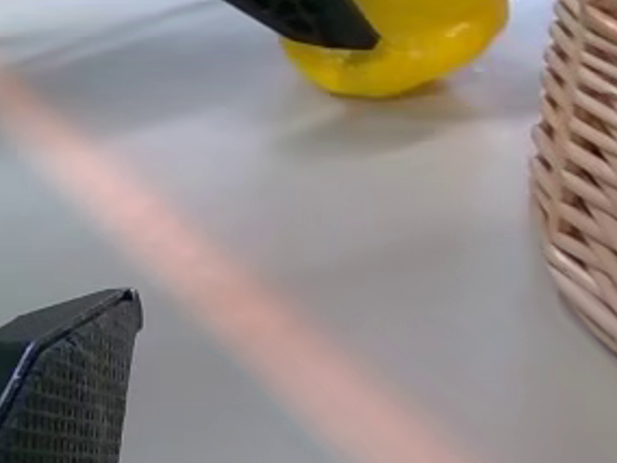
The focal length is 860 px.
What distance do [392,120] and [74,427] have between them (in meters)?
0.267

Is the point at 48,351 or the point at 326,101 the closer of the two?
the point at 48,351

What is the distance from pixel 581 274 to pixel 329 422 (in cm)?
7.9

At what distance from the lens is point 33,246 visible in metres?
0.288

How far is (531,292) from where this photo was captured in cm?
25.4

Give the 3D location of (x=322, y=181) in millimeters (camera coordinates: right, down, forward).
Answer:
(5, -17, 304)

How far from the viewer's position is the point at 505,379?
0.228 m

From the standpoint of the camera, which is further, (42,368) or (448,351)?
(448,351)

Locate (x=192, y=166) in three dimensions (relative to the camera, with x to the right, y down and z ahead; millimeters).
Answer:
(-42, -23, 317)

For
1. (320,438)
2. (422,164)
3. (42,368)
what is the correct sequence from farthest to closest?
(422,164) > (320,438) > (42,368)

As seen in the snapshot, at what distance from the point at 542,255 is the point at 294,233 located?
80mm

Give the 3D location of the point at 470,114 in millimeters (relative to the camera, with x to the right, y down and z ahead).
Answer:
(64, -46, 337)

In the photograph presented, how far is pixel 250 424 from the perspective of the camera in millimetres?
222

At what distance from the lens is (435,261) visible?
0.267 m

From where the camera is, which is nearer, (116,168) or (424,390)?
(424,390)

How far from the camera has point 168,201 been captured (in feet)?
0.989

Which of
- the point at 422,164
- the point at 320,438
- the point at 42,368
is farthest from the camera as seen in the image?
the point at 422,164

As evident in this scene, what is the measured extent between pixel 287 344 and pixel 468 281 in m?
0.059

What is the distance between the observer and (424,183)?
0.988ft

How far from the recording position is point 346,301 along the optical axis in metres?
0.256

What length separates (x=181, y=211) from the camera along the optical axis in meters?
0.296

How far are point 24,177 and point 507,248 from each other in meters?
0.176

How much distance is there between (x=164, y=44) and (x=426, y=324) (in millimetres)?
215
